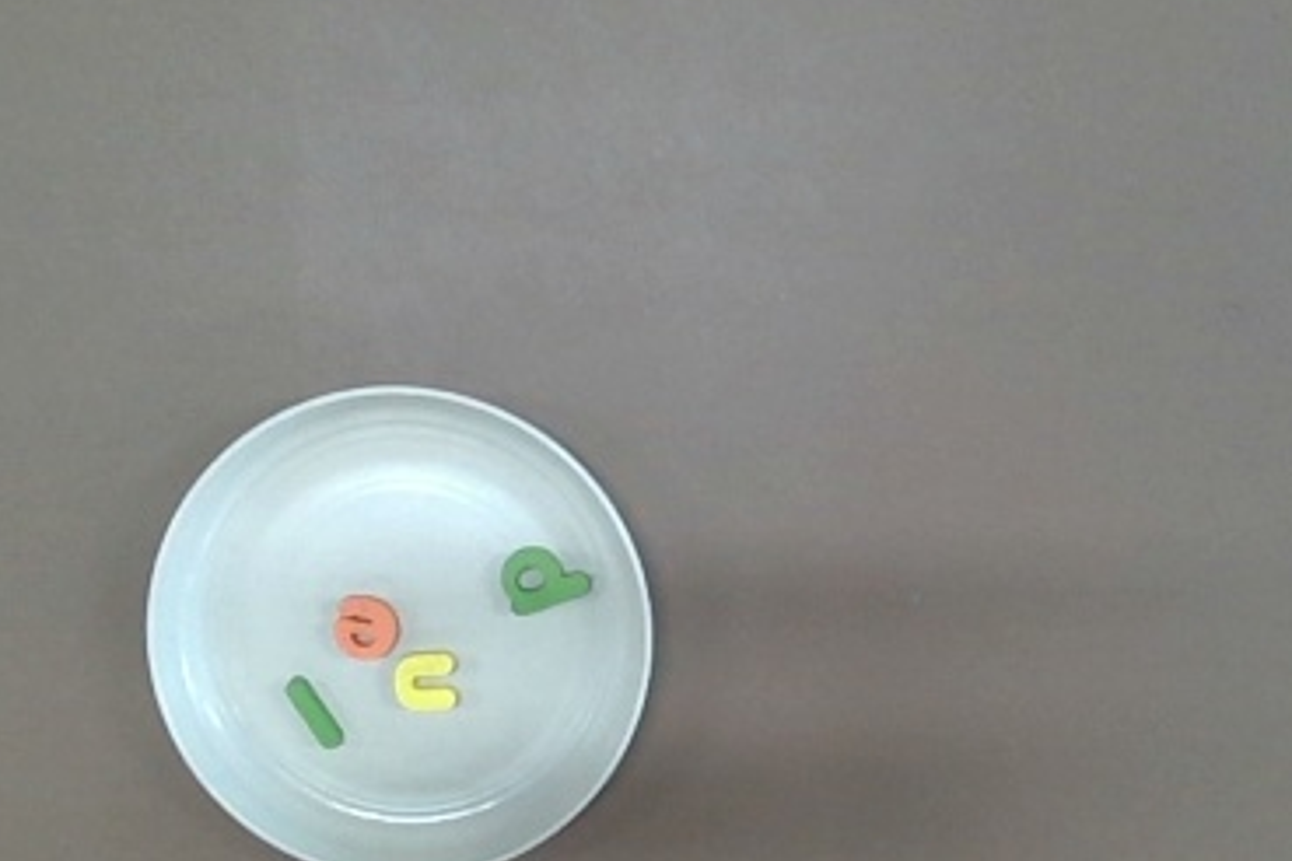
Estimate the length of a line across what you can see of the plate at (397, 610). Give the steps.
Actual size ≈ 19.8 cm
Edge pixels: (148, 635), (649, 635)
Size in the image = 649 − 148 = 501 px
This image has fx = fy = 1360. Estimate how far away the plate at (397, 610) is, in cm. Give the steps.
Depth = focal length × actual size / size in the image = 1360 × 19.8 / 501 = 53.7 cm
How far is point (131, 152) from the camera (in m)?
0.527
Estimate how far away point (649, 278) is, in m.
0.531
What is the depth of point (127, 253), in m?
0.534
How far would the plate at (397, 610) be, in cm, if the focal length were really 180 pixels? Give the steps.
Depth = focal length × actual size / size in the image = 180 × 19.8 / 501 = 7.1 cm
